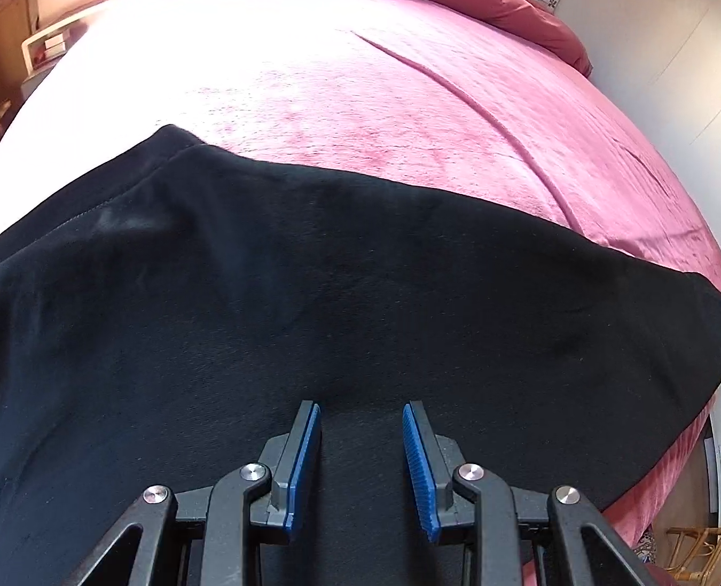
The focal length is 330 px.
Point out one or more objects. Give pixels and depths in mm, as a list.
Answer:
- pink bedspread [368,109]: 239 mm

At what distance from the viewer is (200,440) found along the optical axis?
0.11 meters

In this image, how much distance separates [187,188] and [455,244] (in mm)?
143

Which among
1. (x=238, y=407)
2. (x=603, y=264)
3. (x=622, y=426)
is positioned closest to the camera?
(x=238, y=407)

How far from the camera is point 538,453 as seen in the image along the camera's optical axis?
0.13 m

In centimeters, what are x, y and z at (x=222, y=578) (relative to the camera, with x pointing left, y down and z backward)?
(2.5, 5.0, -3.8)

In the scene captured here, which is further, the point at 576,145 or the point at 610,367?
the point at 576,145

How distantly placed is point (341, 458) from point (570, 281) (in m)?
0.17

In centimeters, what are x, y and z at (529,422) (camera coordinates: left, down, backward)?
(-8.0, 6.0, -13.4)

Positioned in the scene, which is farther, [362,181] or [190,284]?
[362,181]

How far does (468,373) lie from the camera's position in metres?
0.14

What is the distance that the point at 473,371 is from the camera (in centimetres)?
14.1

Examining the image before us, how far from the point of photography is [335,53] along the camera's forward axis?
0.961 ft

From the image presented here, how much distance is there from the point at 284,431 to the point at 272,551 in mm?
48

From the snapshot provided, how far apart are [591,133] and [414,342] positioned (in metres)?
0.57

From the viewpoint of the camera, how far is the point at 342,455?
11.5 centimetres

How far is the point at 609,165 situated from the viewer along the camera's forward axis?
0.37 metres

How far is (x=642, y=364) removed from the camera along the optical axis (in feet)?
0.55
